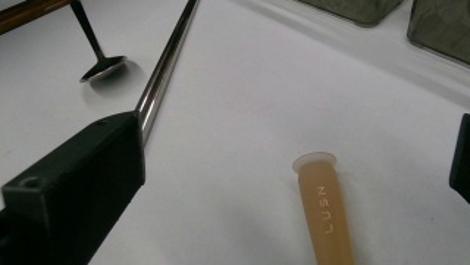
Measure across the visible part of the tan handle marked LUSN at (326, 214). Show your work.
Real size ≈ 1.7 cm
Edge pixels: (305, 218), (344, 211)
Size in the image = √((344 - 305)² + (218 - 211)²) = 40 px
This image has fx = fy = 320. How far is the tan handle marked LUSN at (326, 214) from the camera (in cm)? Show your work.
Depth = focal length × real size / size in the image = 320 × 1.7 / 40 = 13.6 cm
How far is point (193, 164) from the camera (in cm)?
17.6
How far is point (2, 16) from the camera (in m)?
0.313
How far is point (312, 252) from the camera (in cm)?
13.5
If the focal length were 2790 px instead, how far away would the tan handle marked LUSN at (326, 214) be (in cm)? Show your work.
Depth = focal length × real size / size in the image = 2790 × 1.7 / 40 = 118.6 cm
